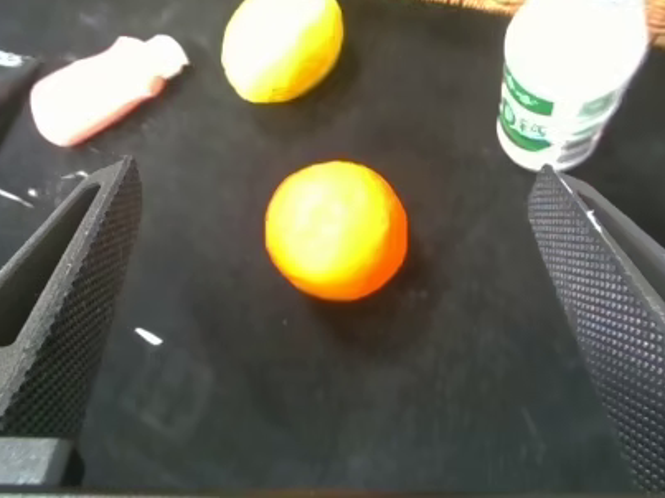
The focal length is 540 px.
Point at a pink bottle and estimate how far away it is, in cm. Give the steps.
Pixel: (84, 96)
Opposite edges: (35, 124), (181, 47)
Span in pixels = sqrt((181 - 35)**2 + (124 - 47)**2) = 165 px
Actual span ~ 12.1 cm
Distance from the camera = focal length * actual span / span in pixels = 540 * 12.1 / 165 = 39.6 cm
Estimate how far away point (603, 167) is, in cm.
28.4
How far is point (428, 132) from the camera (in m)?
0.319
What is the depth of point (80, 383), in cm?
9.1
